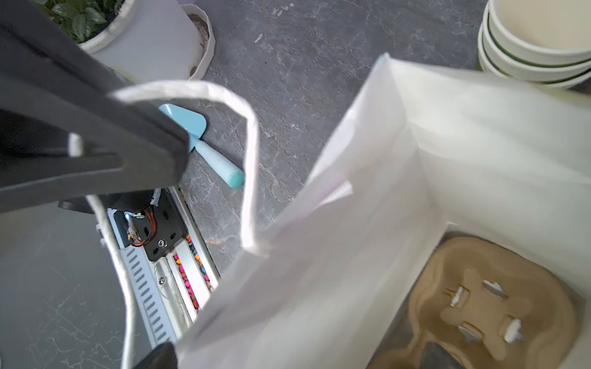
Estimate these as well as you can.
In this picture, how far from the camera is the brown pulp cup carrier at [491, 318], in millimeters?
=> The camera is 210 millimeters from the brown pulp cup carrier at [491, 318].
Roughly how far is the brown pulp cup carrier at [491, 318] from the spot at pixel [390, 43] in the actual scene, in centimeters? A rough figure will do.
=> Around 32 centimeters.
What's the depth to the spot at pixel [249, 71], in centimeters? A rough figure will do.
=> About 45 centimeters.
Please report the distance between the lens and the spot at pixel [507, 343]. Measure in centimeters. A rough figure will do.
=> About 20 centimeters from the camera.
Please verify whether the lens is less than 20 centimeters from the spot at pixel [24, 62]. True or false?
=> true
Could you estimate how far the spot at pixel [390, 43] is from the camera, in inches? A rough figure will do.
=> Roughly 15 inches from the viewpoint.
